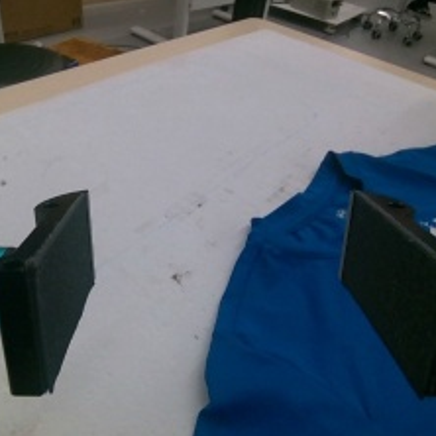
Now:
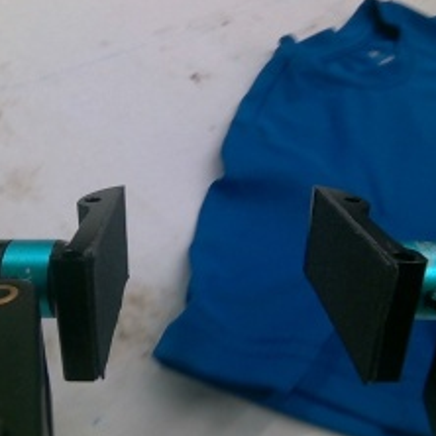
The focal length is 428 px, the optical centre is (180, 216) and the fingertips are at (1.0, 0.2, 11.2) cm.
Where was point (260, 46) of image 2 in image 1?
[234, 225]
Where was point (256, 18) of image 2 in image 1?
[228, 192]
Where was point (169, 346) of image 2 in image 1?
out of view
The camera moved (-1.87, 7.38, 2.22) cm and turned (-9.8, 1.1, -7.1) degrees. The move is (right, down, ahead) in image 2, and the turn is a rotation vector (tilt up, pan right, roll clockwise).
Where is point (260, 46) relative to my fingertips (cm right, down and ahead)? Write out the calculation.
Same point in image 1: (234, 225)
Lens distortion: small
Without the rotation = (234, 225) rotated by (9.8, -1.1, 7.1) degrees = (229, 158)
Shift in y = 158 - 46 = 112 px
Pixels from centre = 158 - 216 = -58 px
Depth = (focal length * move down - pixels from centre * move ahead) / shift = (428 * 7.38 - (-58) * 2.22) / 112 = (3158.64 - (-128.76)) / 112 = 3287.4 / 112 = 29.4 cm
Right of the camera = (x - centre x) * depth / focal length = (260 - 180) * 29.4 / 428 = 5.5 cm
Down from the camera = (y - centre y) * depth / focal length = (46 - 216) * 29.4 / 428 = -11.7 cm
Offset = (right, down, depth) - fingertips = (5.5, -11.7, 29.4) - (1.0, 0.2, 11.2) = (4.5, -11.9, 18.2) cm
Between the fingers? no
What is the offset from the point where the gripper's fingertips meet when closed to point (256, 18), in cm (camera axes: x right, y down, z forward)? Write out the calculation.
Same point in image 1: (228, 192)
Lens distortion: small
Without the rotation = (228, 192) rotated by (9.8, -1.1, 7.1) degrees = (228, 123)
Shift in y = 123 - 18 = 105 px
Pixels from centre = 123 - 216 = -93 px
Depth = (focal length * move down - pixels from centre * move ahead) / shift = (428 * 7.38 - (-93) * 2.22) / 105 = (3158.64 - (-206.46)) / 105 = 3365.1 / 105 = 32.0 cm
Right of the camera = (x - centre x) * depth / focal length = (256 - 180) * 32.0 / 428 = 5.7 cm
Down from the camera = (y - centre y) * depth / focal length = (18 - 216) * 32.0 / 428 = -14.8 cm
Offset = (right, down, depth) - fingertips = (5.7, -14.8, 32.0) - (1.0, 0.2, 11.2) = (4.7, -15.0, 20.8) cm
Between the fingers? no
